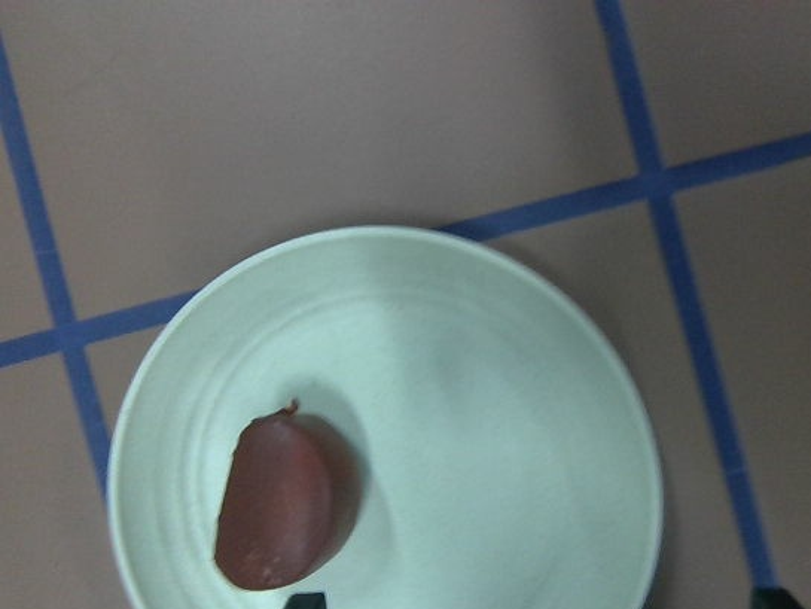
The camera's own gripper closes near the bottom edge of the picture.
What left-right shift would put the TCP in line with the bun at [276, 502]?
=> 8.1 centimetres left.
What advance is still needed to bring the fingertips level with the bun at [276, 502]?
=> About 7.3 centimetres.
